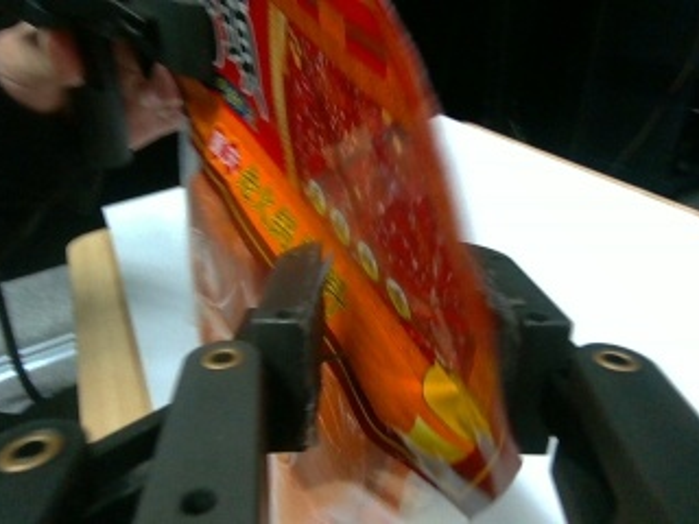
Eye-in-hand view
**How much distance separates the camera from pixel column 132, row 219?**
About 54.6 centimeters from the camera.

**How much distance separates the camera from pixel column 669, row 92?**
About 137.0 centimeters from the camera.

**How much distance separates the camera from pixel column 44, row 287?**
About 155.2 centimeters from the camera.

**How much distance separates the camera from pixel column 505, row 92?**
About 156.4 centimeters from the camera.

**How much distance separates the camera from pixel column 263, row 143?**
About 14.3 centimeters from the camera.

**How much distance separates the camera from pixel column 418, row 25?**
About 140.3 centimeters from the camera.

